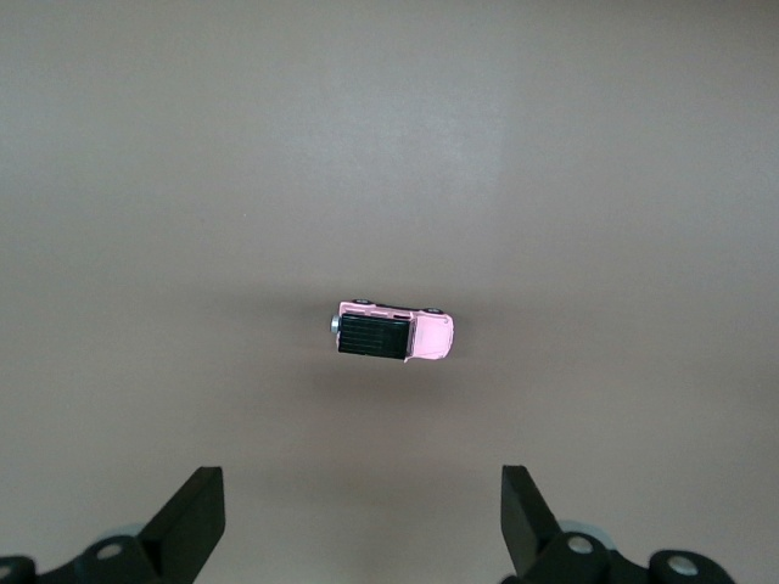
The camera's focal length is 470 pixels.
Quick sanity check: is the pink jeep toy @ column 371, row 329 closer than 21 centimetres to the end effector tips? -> no
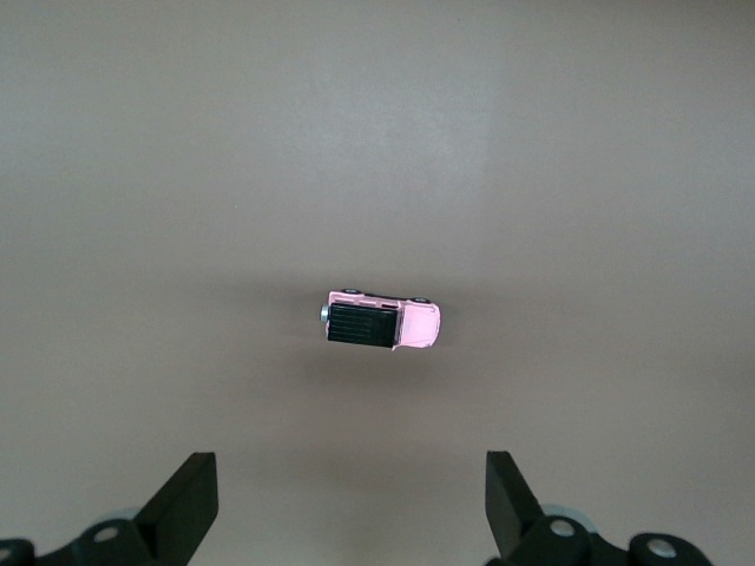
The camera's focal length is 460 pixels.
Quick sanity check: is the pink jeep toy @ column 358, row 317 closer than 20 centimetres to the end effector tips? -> no
